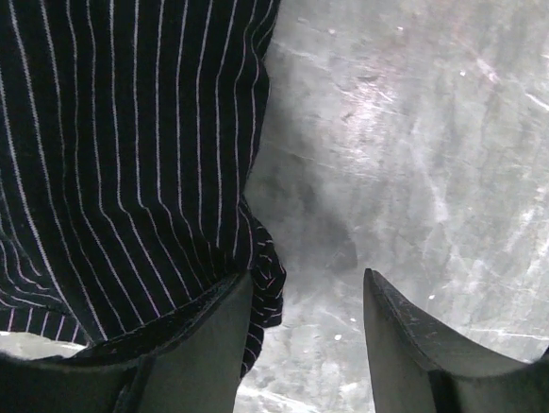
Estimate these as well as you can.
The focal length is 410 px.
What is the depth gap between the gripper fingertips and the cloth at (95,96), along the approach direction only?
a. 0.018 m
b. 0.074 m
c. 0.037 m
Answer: a.
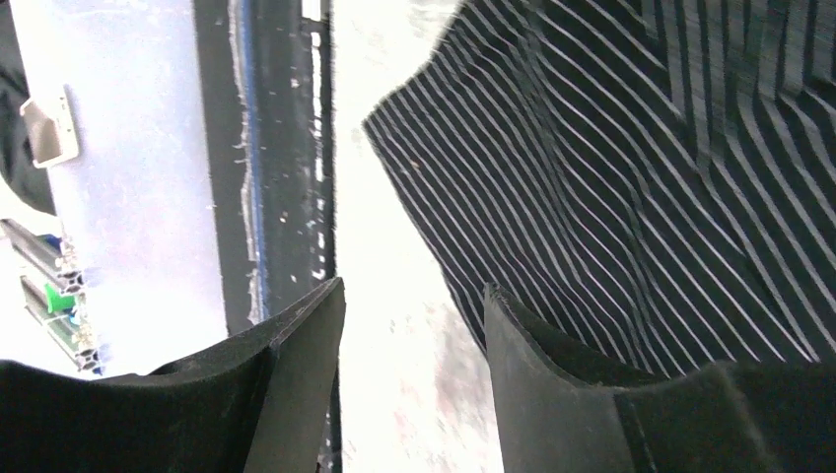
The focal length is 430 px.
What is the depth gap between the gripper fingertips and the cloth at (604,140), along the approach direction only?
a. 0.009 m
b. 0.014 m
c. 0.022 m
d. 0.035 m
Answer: d.
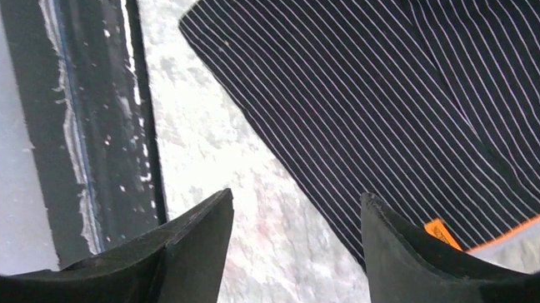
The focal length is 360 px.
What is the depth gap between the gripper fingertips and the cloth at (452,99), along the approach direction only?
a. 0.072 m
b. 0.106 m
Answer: a.
